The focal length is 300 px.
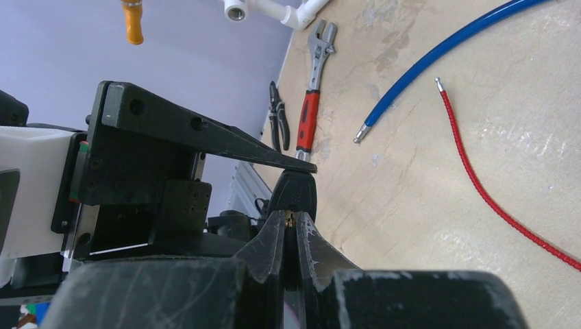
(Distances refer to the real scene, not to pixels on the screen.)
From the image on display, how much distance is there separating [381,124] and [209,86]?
417mm

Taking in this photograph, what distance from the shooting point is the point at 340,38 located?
0.484 meters

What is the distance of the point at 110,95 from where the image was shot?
13.6 cm

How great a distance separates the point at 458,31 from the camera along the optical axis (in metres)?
0.307

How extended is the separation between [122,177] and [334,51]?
16.45 inches

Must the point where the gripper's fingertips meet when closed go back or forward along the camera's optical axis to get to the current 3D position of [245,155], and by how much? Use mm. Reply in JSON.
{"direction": "forward", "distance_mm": 27}

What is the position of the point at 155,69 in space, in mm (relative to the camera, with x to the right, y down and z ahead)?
(-280, -198, 591)

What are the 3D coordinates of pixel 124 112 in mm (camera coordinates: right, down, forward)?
(-79, -26, 136)

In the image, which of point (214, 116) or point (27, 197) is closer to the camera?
point (27, 197)

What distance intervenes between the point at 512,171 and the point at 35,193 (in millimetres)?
336

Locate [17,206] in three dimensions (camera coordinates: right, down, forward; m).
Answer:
(-0.119, 0.016, 0.126)

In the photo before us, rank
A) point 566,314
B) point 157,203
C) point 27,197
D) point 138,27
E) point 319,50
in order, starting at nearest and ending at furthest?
1. point 27,197
2. point 157,203
3. point 566,314
4. point 138,27
5. point 319,50

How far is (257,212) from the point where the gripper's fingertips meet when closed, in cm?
51.6

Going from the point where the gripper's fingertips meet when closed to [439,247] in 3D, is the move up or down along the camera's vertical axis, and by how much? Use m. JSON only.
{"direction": "down", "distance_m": 0.057}

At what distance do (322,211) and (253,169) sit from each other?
11.05 inches

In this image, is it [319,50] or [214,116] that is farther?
[214,116]

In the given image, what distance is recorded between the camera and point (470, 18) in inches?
12.07

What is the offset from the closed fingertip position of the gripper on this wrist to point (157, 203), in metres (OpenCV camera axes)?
(-0.083, -0.005, 0.034)

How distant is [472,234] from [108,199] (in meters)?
0.303

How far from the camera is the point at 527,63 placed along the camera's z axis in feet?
0.854

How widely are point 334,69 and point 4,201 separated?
17.68 inches

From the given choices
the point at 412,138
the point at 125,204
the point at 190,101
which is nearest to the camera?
the point at 125,204

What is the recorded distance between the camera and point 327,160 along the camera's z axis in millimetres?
482

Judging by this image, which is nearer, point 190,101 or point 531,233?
point 531,233

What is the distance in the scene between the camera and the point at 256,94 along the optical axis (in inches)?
27.99

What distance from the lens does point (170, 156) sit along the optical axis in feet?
0.602

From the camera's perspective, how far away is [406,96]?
0.365 m
